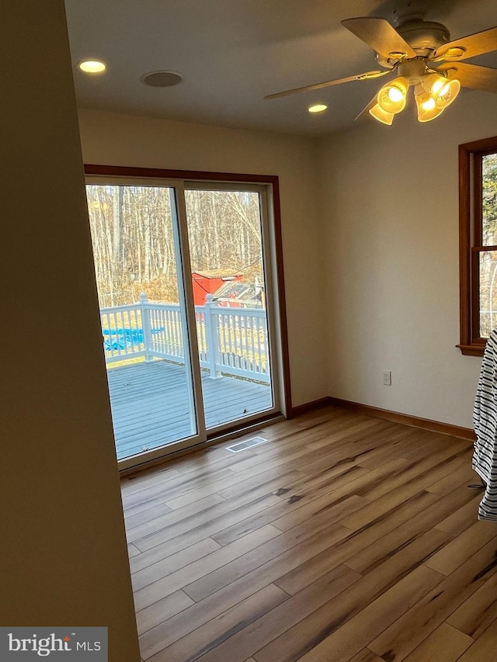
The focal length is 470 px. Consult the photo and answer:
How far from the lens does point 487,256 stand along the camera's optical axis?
339 cm

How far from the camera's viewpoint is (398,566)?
2.20m

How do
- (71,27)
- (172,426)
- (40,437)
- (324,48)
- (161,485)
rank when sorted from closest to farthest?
(40,437), (71,27), (324,48), (161,485), (172,426)

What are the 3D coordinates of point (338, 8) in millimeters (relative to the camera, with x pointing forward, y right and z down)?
(2033, 388, -1396)

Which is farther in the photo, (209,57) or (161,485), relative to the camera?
(161,485)

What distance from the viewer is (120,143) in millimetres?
3242

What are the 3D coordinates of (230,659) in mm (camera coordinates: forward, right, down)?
(1748, -68, 1223)

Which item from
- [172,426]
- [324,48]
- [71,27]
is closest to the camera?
[71,27]

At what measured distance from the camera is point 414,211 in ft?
12.1

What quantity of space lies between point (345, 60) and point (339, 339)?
2.52 metres

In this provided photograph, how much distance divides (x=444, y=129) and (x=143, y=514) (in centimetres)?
337

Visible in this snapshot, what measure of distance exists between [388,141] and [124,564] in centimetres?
367

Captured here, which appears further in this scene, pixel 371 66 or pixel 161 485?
pixel 161 485

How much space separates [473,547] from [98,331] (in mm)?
2173

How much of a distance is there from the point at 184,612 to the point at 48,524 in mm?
1271

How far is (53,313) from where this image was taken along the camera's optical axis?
3.26ft

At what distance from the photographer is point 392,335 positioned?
402 cm

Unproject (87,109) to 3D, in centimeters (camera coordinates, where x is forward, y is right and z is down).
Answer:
(308, -106, -145)

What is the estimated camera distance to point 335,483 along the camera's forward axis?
9.95 ft

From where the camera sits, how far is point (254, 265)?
13.6 ft

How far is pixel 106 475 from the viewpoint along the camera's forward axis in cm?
109

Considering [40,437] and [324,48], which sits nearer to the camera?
[40,437]

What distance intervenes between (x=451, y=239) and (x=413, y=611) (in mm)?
2558
